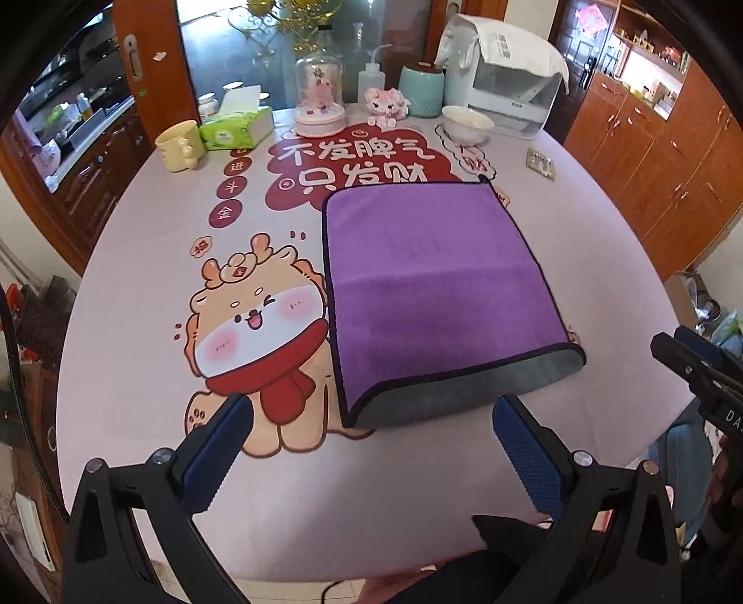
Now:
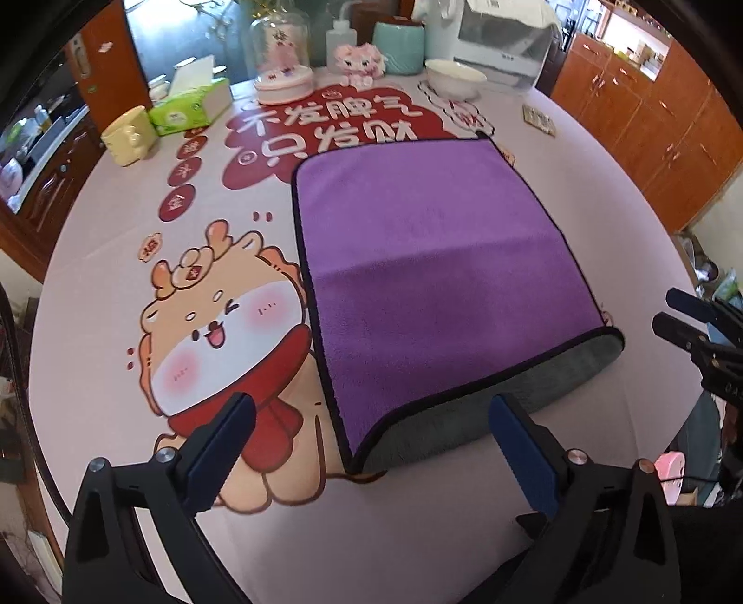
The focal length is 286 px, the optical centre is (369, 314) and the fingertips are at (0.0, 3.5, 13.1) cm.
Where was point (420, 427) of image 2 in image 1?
[400, 399]
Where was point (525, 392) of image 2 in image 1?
[489, 385]
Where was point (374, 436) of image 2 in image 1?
[364, 402]
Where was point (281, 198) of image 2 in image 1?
[313, 222]
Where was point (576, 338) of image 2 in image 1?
[540, 349]
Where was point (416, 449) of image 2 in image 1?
[397, 415]
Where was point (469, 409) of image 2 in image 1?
[441, 392]
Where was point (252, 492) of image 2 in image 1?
[267, 440]
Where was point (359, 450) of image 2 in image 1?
[352, 411]
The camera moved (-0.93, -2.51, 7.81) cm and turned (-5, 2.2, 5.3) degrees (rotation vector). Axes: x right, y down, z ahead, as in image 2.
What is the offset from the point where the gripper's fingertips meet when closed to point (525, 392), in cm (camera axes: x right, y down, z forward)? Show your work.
Match in image 1: (489, 385)
Lens distortion: too large to triangulate
Estimated depth ≈ 20.0 cm
Right of the camera ≈ 12.6 cm
Down from the camera ≈ 6.3 cm
Offset = (right, down, depth) − fingertips = (12.6, 6.3, 20.0) − (0.0, 3.5, 13.1) = (12.6, 2.8, 6.9) cm
Is that point where the fingertips would close? no
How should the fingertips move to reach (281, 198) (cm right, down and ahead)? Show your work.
Match in image 1: (313, 222)
Lens distortion: small
Corrected for the turn = (313, 222) rotated by (5, -2.2, -5.3) degrees = (290, 199)
Shift in x = 290 − 281 = 9 px, too small to triangulate
Estimated depth ≈ 27.7 cm
Right of the camera ≈ -9.3 cm
Down from the camera ≈ -12.4 cm
Offset = (right, down, depth) − fingertips = (-9.3, -12.4, 27.7) − (0.0, 3.5, 13.1) = (-9.3, -15.9, 14.6) cm
Is that point where the fingertips would close? no
